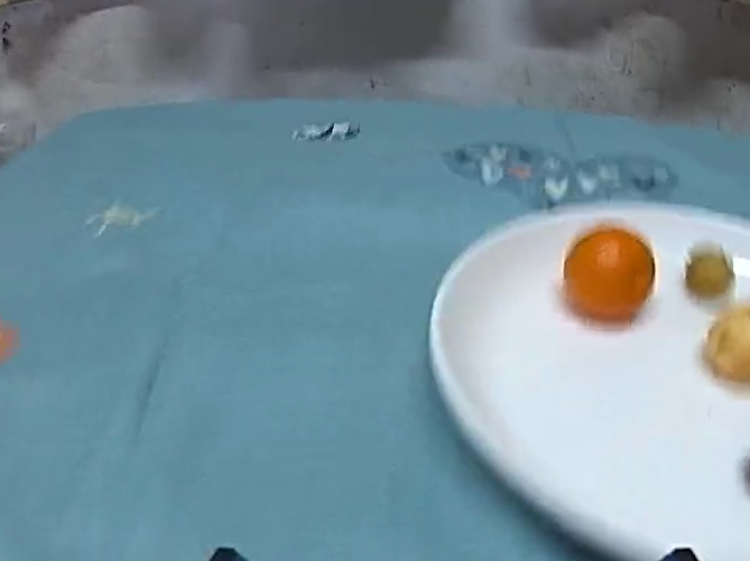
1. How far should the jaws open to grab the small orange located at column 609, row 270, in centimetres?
4.5 centimetres
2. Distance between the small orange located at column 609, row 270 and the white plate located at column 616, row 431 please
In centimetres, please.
8.0 centimetres
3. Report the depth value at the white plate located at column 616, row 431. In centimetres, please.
27.6 centimetres
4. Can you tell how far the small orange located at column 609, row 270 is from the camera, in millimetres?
310 millimetres
